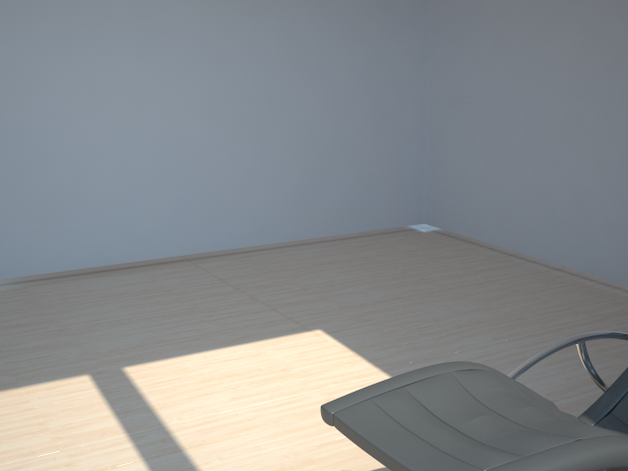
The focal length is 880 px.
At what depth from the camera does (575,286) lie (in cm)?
617

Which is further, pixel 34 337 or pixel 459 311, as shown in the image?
pixel 459 311

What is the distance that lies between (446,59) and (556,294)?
2450 mm

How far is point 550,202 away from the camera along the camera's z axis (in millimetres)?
6586

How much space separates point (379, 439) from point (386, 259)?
457 cm

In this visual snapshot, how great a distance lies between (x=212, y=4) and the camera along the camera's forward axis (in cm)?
652

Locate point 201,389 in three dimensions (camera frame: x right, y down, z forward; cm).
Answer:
(-56, 76, 439)

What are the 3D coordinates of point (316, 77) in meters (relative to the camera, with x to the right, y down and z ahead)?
(0.02, -1.28, 7.10)

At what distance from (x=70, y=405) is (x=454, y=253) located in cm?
372

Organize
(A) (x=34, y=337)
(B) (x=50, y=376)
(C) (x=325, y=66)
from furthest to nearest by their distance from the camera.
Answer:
1. (C) (x=325, y=66)
2. (A) (x=34, y=337)
3. (B) (x=50, y=376)

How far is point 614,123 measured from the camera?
5977 mm

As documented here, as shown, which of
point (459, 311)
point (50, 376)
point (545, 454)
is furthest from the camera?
point (459, 311)

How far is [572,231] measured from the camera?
6.43 metres

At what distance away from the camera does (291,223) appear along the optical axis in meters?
7.25

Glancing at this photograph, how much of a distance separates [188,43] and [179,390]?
3052 millimetres

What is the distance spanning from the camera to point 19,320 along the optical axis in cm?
541

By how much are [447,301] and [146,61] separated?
9.02 ft

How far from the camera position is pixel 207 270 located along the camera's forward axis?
6.55 metres

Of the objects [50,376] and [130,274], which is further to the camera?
[130,274]

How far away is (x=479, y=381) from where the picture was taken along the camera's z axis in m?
2.68

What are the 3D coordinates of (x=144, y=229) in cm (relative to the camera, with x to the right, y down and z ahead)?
(-127, -5, 661)

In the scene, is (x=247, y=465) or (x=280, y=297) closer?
(x=247, y=465)

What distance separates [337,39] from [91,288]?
280 cm
